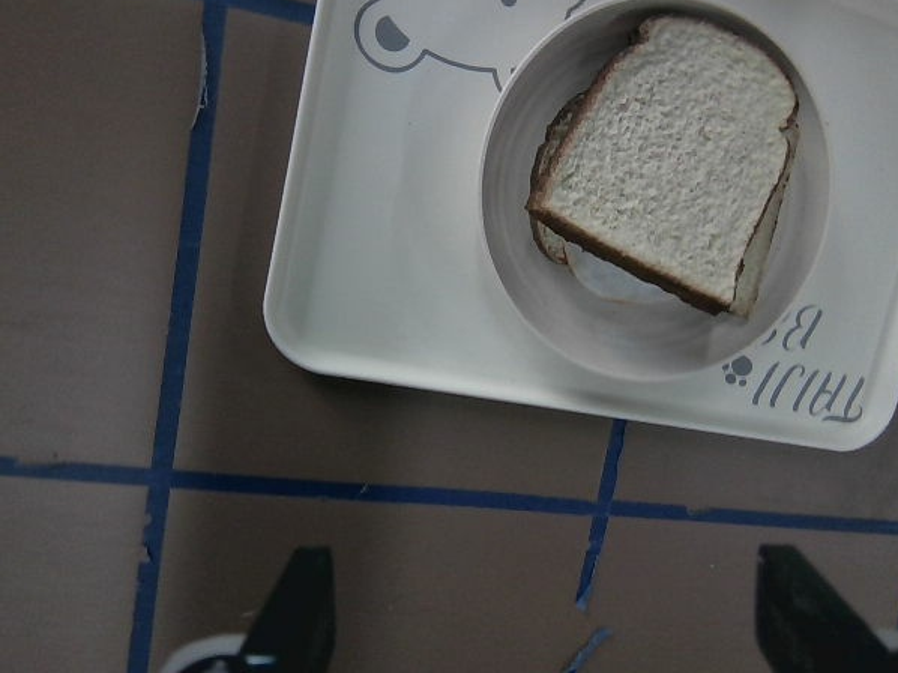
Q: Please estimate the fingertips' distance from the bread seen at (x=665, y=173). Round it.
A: I estimate 23 centimeters.
